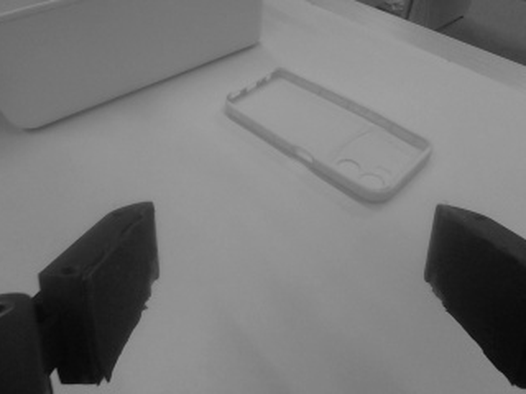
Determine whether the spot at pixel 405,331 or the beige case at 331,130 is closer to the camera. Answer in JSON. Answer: {"value": "spot at pixel 405,331"}
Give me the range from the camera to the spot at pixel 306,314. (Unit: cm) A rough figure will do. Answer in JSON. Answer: {"value_cm": 20}
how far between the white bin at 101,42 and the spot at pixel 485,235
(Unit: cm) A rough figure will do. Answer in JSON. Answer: {"value_cm": 31}
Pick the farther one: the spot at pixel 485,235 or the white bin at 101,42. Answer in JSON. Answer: {"value": "white bin at 101,42"}
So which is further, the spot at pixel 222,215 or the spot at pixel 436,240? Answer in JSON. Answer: {"value": "spot at pixel 222,215"}
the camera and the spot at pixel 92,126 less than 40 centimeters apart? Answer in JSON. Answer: {"value": true}
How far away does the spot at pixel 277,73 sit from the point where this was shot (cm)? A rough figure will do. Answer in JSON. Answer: {"value_cm": 35}
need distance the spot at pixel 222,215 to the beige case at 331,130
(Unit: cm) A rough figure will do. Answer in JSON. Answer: {"value_cm": 12}
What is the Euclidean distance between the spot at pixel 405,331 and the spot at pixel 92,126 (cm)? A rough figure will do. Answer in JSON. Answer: {"value_cm": 28}
